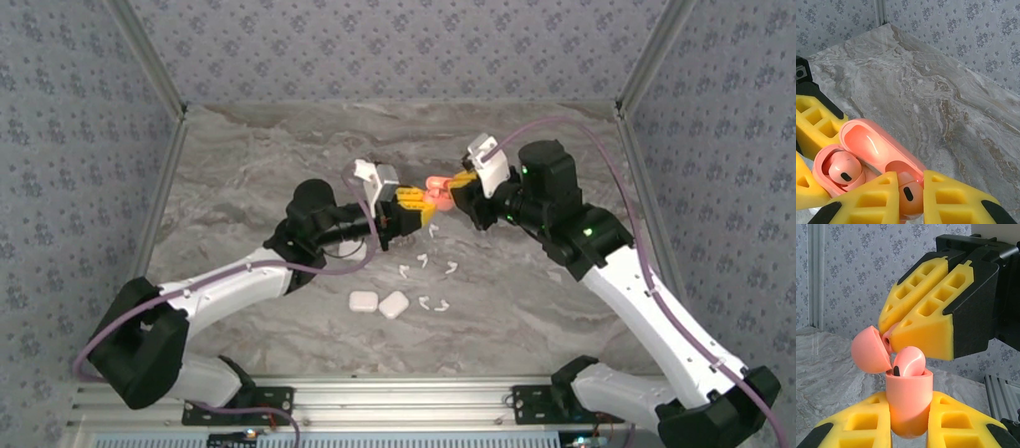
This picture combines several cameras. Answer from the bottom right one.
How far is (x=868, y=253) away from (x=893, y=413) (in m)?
0.673

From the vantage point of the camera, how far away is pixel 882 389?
49.9cm

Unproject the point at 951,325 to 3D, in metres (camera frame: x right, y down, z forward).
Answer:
(0.021, -0.005, 0.090)

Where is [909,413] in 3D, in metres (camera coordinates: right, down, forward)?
(0.001, 0.031, 0.072)

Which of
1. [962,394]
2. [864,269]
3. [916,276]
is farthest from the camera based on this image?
[864,269]

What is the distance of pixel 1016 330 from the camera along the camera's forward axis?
0.117 meters

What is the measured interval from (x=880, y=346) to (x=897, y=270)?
0.612 metres

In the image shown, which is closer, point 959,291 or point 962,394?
point 959,291

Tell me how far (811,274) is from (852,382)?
1.509ft

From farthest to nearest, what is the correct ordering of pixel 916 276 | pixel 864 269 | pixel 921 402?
pixel 864 269 → pixel 916 276 → pixel 921 402

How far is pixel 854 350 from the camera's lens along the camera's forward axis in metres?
0.087

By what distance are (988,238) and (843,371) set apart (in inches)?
19.79

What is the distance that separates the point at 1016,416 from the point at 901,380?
584mm

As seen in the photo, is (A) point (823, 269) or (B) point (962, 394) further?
(A) point (823, 269)

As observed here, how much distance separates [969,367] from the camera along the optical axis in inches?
27.68

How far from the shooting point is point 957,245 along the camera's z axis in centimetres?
12.6

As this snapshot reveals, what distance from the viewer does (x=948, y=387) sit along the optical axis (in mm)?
570

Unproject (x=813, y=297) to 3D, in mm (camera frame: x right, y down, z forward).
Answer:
(-380, -155, 721)

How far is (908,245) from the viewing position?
610 millimetres

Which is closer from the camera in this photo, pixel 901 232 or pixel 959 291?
pixel 959 291

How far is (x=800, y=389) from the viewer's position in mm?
436

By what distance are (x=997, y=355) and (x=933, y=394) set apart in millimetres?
659

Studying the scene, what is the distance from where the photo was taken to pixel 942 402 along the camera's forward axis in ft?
0.262
